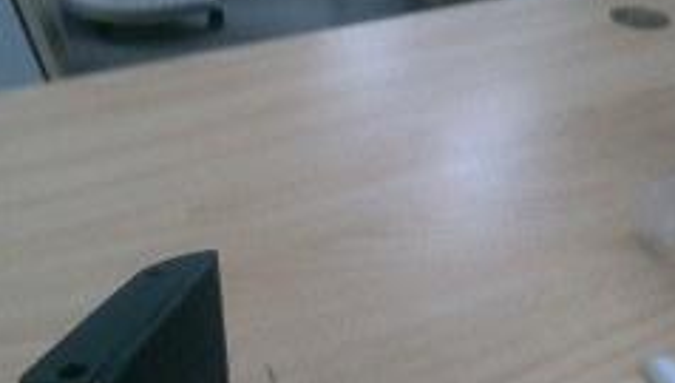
Of pixel (174, 24) and pixel (608, 208), which sits deeper in the scene?
Pixel (174, 24).
Please report the distance between the lens and pixel (58, 97).
431 mm.
Could you figure out which of pixel (648, 191) and pixel (503, 126) is farther away?
Pixel (503, 126).
Determine whether pixel (117, 171) or pixel (46, 324) is closer to the camera.
Pixel (46, 324).
Pixel (117, 171) and pixel (46, 324): distance?
111 mm.
